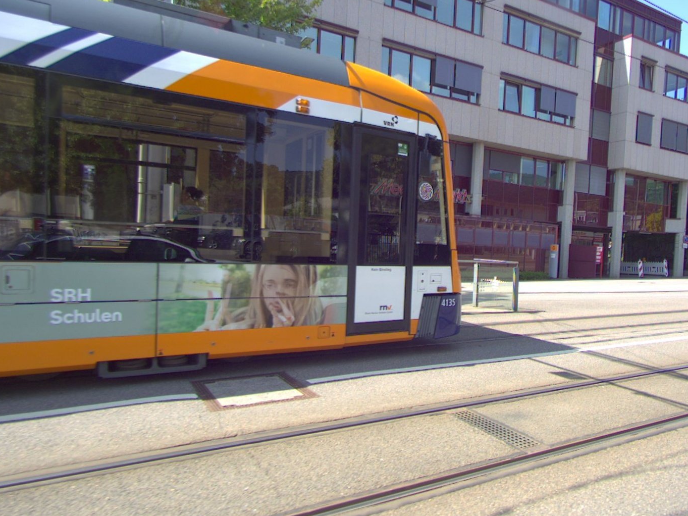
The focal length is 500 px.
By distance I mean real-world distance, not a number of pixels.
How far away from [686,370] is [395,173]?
4.36m

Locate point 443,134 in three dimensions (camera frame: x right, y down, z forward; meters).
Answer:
(1.22, -1.45, 5.99)

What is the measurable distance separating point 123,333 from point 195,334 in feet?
1.91

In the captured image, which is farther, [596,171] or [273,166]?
[596,171]

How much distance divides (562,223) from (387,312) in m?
28.1

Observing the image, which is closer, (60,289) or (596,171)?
(60,289)

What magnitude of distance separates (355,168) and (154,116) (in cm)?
256

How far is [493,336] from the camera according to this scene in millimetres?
7315

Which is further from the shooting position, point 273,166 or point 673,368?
point 673,368

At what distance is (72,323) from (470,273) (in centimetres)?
441

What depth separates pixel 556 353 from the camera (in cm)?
616

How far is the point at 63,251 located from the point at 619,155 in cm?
3504

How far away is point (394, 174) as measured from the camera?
7235 mm

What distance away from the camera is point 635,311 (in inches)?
412

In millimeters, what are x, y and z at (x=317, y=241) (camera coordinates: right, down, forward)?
(-353, -212, 6698)

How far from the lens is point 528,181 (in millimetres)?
30141

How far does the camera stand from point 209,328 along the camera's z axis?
470 centimetres

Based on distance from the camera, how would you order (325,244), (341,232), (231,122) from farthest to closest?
(325,244)
(341,232)
(231,122)

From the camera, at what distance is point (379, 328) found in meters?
5.61

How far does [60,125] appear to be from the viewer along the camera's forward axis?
597 centimetres

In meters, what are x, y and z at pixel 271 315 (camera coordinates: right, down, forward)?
(-0.71, 0.54, 4.97)

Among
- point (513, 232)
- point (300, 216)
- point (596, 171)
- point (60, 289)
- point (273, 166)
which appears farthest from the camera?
point (596, 171)

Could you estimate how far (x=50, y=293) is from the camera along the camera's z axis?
412cm
